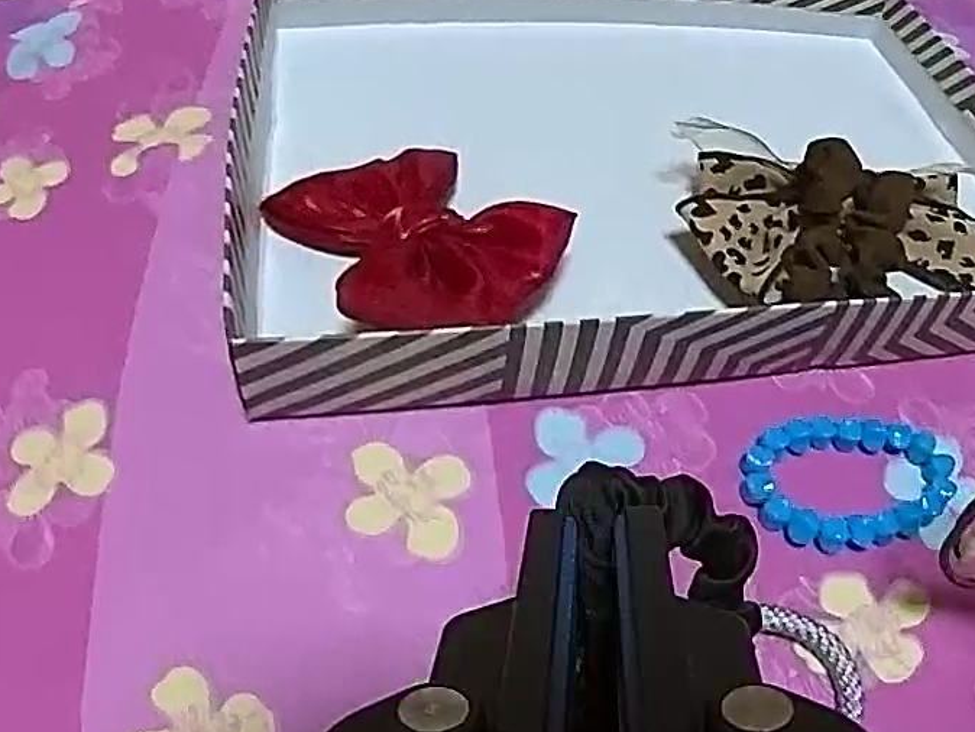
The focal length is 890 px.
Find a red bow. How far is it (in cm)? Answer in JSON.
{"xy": [417, 245], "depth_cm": 27.3}
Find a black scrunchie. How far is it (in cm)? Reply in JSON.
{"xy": [690, 520], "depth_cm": 13.4}
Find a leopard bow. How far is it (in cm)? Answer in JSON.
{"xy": [828, 222], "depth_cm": 30.4}
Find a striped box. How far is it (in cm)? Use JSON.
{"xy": [671, 355], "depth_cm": 26.4}
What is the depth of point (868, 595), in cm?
24.1
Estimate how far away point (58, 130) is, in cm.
31.7
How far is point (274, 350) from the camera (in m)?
0.223
